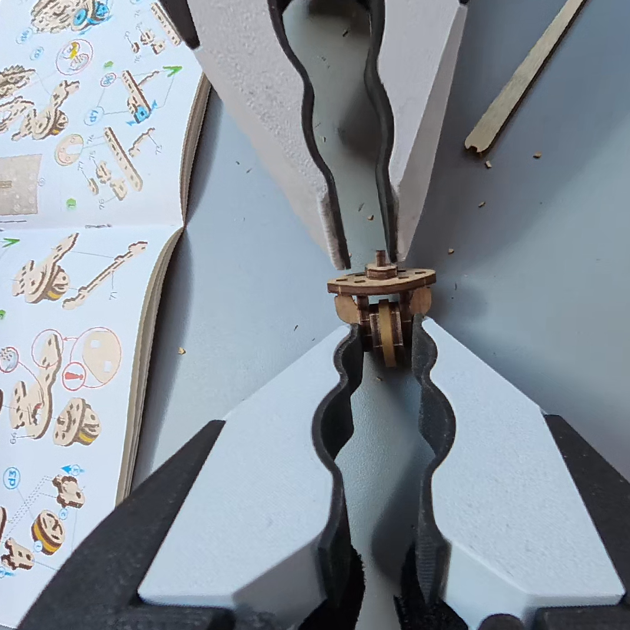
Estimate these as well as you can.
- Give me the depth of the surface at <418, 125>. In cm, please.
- 12.8cm.
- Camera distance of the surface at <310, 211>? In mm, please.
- 139mm.
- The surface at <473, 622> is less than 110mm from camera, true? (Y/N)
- Y.
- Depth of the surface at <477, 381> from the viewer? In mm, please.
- 99mm.
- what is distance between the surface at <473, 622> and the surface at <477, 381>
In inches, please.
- 1.9in.
